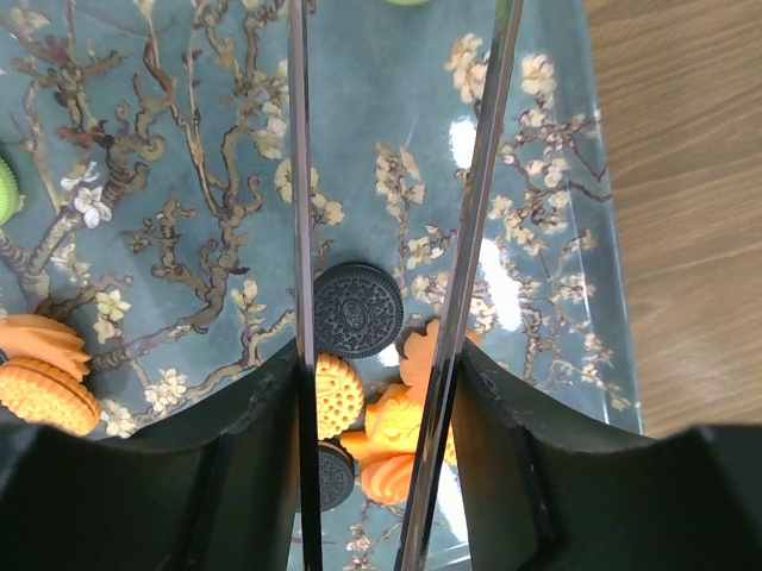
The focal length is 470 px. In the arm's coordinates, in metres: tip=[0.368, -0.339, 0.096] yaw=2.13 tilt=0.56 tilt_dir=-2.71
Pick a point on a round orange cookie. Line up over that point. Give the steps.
Round orange cookie: at (339, 386)
Where the gripper would land: (369, 284)
Error right in the image ≈ -0.016 m
Error up in the image ≈ -0.052 m
Image right, in the arm's axes = (cos(yaw), sin(yaw)) = (cos(2.13), sin(2.13)) = (-0.531, 0.848)
Image up, in the arm's axes = (-sin(yaw), cos(yaw)) = (-0.848, -0.531)
Move = error right · image right + error up · image up = -0.016 · (-0.531, 0.848) + (-0.052) · (-0.848, -0.531) = (0.053, 0.014) m
Goal = tip + move = (0.368, -0.339) + (0.053, 0.014) = (0.421, -0.325) m
Distance to move = √(0.053² + 0.014²) = 0.055 m
Lined up before the move (within 0.02 m)? 0.055 ≥ 0.02, so no
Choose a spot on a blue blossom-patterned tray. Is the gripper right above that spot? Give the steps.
Blue blossom-patterned tray: at (144, 119)
Where the gripper would land: (369, 284)
Error right in the image ≈ -0.091 m
Error up in the image ≈ 0.071 m
Image right, in the arm's axes = (cos(yaw), sin(yaw)) = (cos(2.13), sin(2.13)) = (-0.531, 0.848)
Image up, in the arm's axes = (-sin(yaw), cos(yaw)) = (-0.848, -0.531)
Move = error right · image right + error up · image up = -0.091 · (-0.531, 0.848) + 0.071 · (-0.848, -0.531) = (-0.012, -0.115) m
Goal = tip + move = (0.368, -0.339) + (-0.012, -0.115) = (0.356, -0.454) m
Distance to move = √((-0.012)² + (-0.115)²) = 0.116 m
Lined up (within 0.02 m)? 0.116 ≥ 0.02, so no
